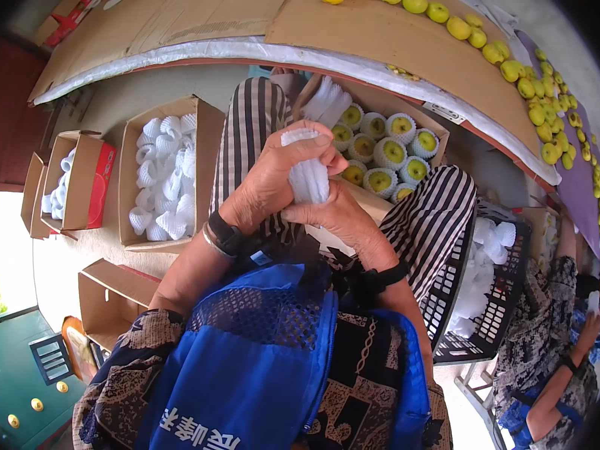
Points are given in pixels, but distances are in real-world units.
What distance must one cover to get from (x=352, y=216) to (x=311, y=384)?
194 millimetres

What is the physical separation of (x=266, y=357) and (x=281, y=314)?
0.146 ft

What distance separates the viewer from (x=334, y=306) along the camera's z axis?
0.19 meters

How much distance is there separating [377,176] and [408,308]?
356 mm

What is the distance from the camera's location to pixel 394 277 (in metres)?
0.28

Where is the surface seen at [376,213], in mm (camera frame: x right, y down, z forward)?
(183, -27, 528)

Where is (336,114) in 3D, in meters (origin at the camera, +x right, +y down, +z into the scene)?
(0.096, -0.287, 0.546)

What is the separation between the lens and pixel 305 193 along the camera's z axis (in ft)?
0.95

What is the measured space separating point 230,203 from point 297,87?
565 millimetres

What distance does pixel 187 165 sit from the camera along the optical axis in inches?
22.05

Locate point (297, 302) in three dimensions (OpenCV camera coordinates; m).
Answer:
(-0.002, 0.070, 0.201)

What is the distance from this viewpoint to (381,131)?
588 mm

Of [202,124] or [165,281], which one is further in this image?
[202,124]

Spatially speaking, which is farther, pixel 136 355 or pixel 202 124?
pixel 202 124

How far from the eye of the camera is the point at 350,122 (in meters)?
0.59

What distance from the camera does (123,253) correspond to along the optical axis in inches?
30.31

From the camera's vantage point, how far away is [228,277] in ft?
1.12

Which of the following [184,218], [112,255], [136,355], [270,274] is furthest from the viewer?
[112,255]

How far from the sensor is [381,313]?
24.6 cm

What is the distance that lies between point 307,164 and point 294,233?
0.600 ft

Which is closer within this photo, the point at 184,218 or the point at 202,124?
the point at 202,124

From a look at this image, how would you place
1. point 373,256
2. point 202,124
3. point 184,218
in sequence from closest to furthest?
point 373,256 < point 202,124 < point 184,218

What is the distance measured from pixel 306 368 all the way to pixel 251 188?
7.39 inches
